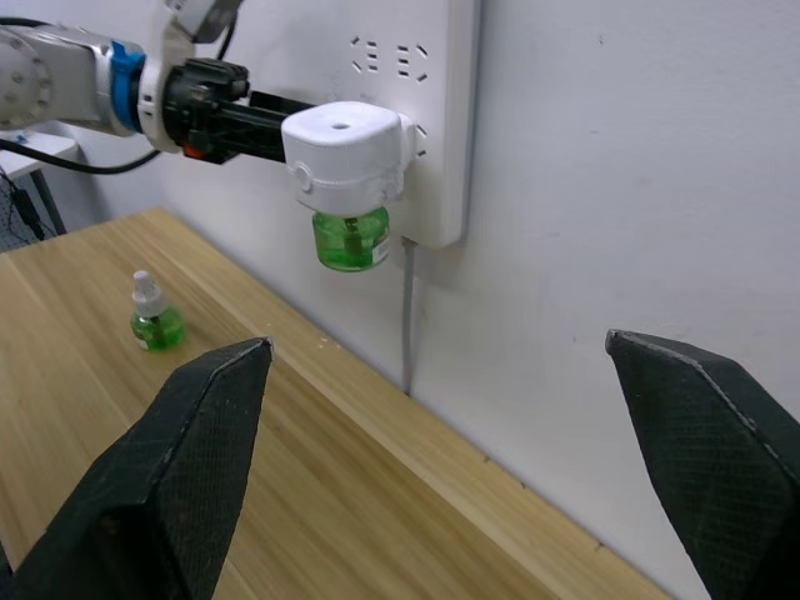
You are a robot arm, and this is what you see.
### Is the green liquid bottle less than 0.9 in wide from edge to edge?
No.

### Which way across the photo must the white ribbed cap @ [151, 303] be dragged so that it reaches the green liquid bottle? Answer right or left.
Right.

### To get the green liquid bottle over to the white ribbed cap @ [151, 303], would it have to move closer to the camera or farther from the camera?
Farther.

